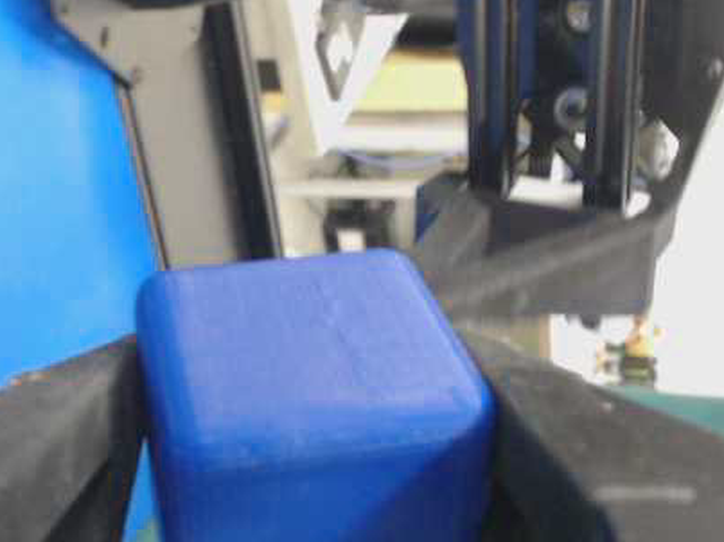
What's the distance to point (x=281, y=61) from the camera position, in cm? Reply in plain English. Close to 102.3 cm.
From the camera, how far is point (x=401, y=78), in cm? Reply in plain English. About 229.6 cm.
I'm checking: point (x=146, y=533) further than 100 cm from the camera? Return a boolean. false
